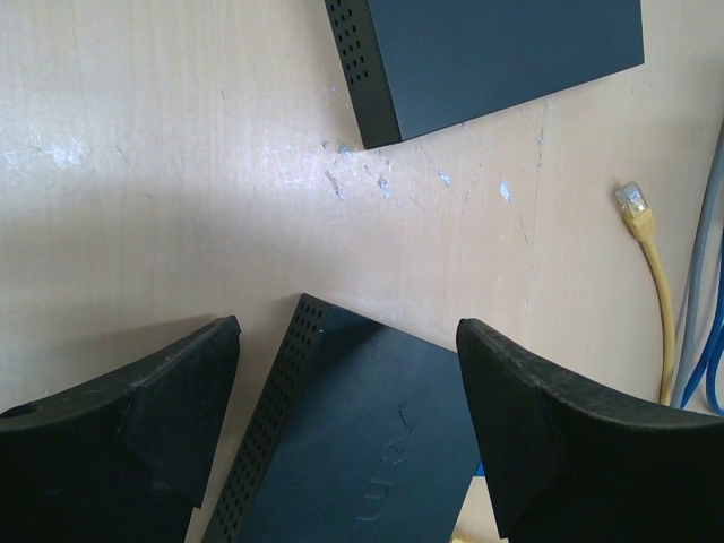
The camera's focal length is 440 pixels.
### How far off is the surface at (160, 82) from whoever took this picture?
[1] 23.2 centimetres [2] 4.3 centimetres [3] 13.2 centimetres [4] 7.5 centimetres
3

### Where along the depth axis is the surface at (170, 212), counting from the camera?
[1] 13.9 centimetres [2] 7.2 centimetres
1

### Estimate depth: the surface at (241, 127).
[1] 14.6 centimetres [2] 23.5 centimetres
1

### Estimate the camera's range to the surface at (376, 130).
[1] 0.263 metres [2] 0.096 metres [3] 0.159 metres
3

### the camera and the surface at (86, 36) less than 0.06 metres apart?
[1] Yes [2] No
2

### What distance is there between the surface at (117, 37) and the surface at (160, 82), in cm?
1.5 centimetres

